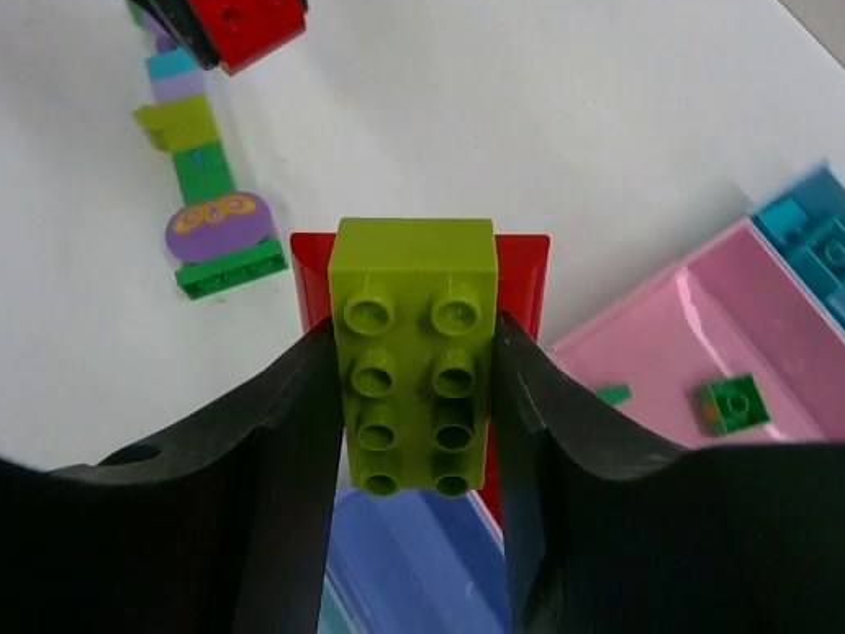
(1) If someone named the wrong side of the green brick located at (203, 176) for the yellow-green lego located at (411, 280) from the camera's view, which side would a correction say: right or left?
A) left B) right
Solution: B) right
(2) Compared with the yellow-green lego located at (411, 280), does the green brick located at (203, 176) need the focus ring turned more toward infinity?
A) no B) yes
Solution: B) yes
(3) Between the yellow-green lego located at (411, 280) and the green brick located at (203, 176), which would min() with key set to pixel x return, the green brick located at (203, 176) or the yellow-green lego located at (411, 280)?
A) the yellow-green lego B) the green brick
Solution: B) the green brick
